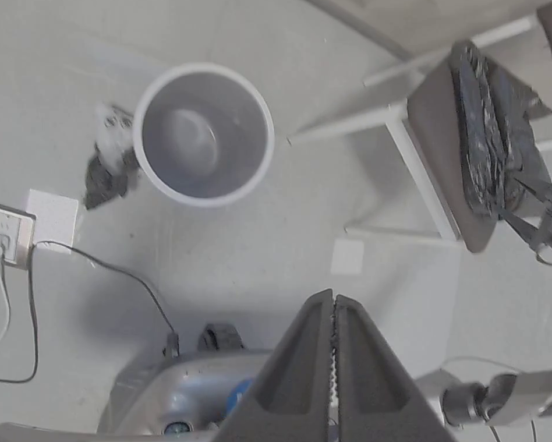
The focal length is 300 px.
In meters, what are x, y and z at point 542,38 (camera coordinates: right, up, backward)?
(0.784, 0.501, -0.554)

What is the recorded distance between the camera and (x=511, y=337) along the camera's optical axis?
3.418ft

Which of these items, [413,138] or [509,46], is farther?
[509,46]

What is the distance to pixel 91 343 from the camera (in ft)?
2.100

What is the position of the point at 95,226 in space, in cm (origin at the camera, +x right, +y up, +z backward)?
(-38.5, -2.8, -61.9)

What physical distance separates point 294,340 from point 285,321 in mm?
833

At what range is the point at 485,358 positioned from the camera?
1135 millimetres

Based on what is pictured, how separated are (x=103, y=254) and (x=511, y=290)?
142.7 cm

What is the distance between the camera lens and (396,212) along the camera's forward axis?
41.23 inches

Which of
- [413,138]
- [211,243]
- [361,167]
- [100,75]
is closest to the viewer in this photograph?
[413,138]

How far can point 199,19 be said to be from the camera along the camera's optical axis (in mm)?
638

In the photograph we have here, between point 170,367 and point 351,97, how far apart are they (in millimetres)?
865

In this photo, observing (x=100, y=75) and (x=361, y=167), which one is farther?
(x=361, y=167)

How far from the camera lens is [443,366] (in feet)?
4.337

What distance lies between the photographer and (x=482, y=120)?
1.410 feet

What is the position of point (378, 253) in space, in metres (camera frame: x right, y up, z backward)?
(0.348, -0.122, -1.022)

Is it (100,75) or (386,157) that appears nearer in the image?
(100,75)

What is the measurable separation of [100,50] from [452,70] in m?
0.746

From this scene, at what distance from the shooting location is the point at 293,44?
770 mm

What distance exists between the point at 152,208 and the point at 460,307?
134.6 centimetres

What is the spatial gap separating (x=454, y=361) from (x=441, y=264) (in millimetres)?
504

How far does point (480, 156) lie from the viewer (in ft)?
1.405

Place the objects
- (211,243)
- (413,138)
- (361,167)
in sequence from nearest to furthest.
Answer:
(413,138) → (211,243) → (361,167)
